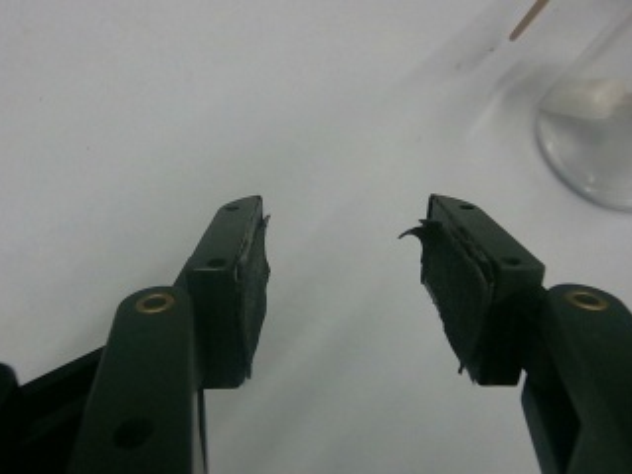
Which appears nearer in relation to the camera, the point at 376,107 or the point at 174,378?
the point at 174,378

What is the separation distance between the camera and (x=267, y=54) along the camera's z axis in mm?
214

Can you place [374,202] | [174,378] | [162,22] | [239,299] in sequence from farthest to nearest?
[162,22], [374,202], [239,299], [174,378]

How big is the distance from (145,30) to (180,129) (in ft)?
0.201

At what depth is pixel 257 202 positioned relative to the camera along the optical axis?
106 millimetres

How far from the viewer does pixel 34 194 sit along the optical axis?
172 mm

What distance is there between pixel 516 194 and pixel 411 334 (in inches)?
3.47

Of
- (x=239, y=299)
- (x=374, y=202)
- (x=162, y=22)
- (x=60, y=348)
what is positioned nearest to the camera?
(x=239, y=299)

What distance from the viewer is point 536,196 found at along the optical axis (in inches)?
8.01

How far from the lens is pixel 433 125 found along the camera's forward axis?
211mm

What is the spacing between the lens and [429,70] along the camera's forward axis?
0.224 meters

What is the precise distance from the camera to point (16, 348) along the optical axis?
150 mm

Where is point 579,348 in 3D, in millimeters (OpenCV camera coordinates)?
(38, 16, 62)

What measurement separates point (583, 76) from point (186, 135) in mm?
193

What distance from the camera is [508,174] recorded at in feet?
0.676

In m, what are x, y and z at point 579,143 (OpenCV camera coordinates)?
(0.134, -0.048, 0.217)

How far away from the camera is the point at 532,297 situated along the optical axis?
0.253 ft

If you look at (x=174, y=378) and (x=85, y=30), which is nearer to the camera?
(x=174, y=378)

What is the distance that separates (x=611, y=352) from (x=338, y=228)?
0.422 ft

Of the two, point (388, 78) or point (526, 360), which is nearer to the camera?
point (526, 360)

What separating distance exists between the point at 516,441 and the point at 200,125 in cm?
18.3

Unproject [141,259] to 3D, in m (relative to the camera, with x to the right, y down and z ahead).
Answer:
(-0.068, 0.009, 0.167)

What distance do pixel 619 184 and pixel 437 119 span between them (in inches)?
3.79
